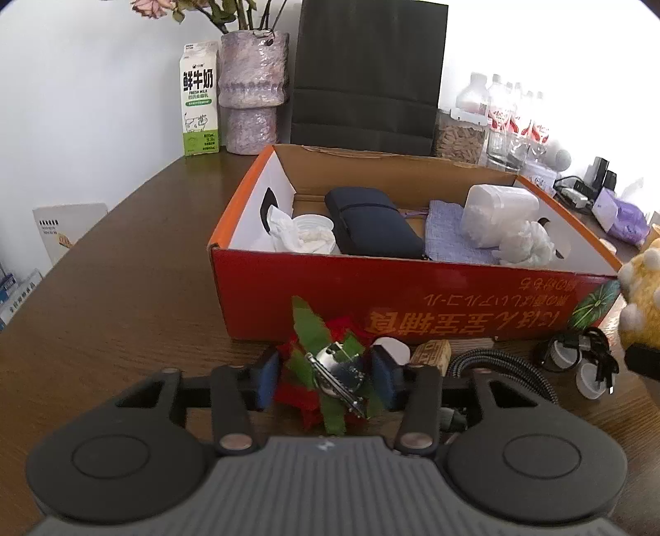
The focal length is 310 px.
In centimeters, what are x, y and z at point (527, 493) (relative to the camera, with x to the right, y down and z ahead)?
(3.6, 3.9, 3.6)

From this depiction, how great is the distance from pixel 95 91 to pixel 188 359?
0.817 metres

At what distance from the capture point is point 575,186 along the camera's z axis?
59.2cm

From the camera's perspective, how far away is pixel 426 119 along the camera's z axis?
0.477 meters

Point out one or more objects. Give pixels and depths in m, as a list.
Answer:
- red cardboard box (413, 297): 0.168 m
- red-and-green foil flower (326, 371): 0.133 m

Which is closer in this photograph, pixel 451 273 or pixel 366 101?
pixel 451 273

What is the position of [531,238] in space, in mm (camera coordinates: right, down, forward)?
(190, -35, 240)

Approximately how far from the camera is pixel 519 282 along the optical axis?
0.163 metres

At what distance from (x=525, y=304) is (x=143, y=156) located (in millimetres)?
828

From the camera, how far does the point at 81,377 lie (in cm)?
15.4

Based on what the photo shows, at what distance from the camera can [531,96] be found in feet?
1.609

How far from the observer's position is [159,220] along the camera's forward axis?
32.5 cm

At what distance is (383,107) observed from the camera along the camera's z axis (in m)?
0.476

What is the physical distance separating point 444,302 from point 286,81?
515mm

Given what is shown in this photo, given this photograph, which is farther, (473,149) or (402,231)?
(473,149)

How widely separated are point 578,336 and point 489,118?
46.0 centimetres

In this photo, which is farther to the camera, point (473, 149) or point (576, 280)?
point (473, 149)

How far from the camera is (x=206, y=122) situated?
1.687 ft
